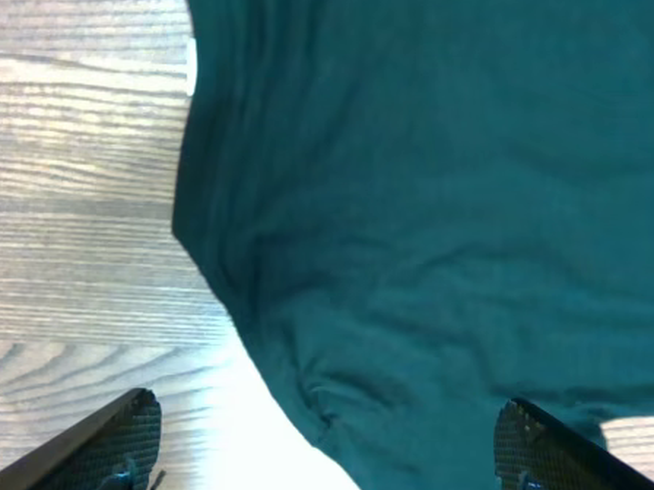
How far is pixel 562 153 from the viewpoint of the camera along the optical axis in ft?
0.854

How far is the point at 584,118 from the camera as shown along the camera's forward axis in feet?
0.833

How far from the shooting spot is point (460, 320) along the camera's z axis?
0.960ft

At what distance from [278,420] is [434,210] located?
6.73 inches

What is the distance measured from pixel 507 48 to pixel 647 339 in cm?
21.2

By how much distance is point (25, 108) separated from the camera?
23.8 centimetres

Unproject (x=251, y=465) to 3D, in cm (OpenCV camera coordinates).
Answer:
(-5.2, 15.2, 32.5)

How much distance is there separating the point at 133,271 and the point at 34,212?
2.37 inches

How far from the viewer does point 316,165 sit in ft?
0.835

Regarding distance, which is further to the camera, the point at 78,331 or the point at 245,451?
the point at 245,451

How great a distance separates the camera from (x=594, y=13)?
23.6 cm

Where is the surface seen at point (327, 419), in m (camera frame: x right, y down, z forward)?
(0.000, 0.114, 0.310)

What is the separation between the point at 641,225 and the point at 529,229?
0.070 m

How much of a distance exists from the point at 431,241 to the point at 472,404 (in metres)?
0.122

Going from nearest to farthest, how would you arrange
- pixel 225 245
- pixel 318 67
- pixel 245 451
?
pixel 318 67 → pixel 225 245 → pixel 245 451

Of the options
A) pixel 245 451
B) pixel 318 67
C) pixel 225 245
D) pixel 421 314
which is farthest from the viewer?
pixel 245 451

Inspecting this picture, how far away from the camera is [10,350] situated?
0.285 m

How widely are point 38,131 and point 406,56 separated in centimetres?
19.1

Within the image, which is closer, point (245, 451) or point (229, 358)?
point (229, 358)

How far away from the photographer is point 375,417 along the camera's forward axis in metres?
0.312

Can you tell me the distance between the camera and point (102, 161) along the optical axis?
249mm

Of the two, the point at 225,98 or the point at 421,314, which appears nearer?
the point at 225,98

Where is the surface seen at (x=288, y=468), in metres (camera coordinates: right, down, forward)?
(-0.027, 0.156, 0.328)
